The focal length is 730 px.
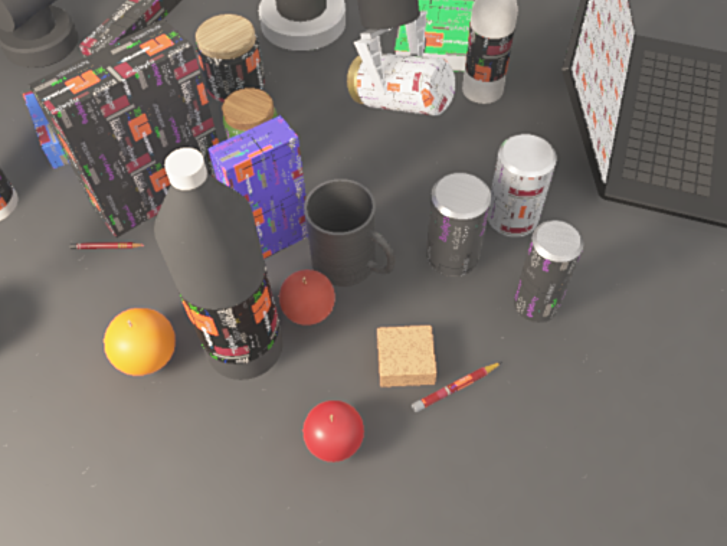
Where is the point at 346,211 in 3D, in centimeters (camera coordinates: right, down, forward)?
(-2.1, -7.5, 88.3)

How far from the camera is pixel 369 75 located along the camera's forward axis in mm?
859

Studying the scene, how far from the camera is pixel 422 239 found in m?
0.919

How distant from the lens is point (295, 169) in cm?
81.6

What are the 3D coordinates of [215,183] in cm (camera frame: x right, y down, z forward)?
(-12.4, -7.5, 61.0)

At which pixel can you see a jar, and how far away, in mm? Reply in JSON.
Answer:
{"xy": [229, 55], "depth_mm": 987}

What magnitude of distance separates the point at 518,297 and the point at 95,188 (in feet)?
1.667

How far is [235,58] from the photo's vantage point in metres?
0.995

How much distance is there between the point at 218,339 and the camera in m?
0.738

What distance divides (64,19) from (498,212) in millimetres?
736

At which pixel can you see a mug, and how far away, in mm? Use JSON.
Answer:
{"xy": [344, 249], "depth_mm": 819}

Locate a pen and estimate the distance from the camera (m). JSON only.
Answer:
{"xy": [452, 388], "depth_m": 0.795}

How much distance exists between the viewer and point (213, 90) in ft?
3.422

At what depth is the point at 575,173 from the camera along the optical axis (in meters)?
0.975

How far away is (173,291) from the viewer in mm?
884
